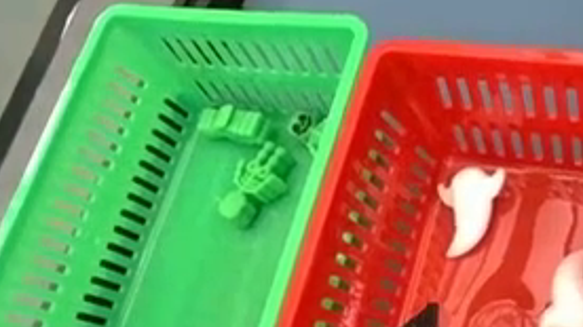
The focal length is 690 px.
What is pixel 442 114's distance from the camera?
0.748 feet

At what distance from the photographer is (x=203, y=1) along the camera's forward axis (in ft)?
1.057

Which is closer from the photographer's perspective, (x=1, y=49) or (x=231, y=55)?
(x=231, y=55)

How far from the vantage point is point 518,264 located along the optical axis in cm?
22.0

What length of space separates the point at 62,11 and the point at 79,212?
1.596m

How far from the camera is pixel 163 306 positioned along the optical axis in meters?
0.277

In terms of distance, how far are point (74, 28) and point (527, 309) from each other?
1.637 m

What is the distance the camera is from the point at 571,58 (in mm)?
184

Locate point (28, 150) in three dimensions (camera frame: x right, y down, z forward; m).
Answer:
(-0.539, -0.022, 1.611)

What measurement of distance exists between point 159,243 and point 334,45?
113mm

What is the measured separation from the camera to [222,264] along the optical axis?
27.3 cm

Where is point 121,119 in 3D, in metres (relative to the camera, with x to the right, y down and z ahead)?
(-0.062, -0.016, 0.283)

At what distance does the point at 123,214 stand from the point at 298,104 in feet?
0.264

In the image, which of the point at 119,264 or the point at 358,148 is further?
the point at 119,264

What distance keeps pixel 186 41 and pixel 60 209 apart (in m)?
0.075

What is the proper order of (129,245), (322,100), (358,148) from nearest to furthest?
(358,148)
(322,100)
(129,245)

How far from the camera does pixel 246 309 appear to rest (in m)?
0.260

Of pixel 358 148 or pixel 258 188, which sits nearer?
pixel 358 148

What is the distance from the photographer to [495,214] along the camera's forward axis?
23.1 cm

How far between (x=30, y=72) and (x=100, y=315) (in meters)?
1.543

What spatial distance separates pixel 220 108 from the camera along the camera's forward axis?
0.963 feet

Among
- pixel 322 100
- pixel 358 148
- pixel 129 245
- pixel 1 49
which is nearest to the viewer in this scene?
pixel 358 148

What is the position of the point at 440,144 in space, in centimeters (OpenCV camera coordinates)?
(5.3, -0.7, 24.0)
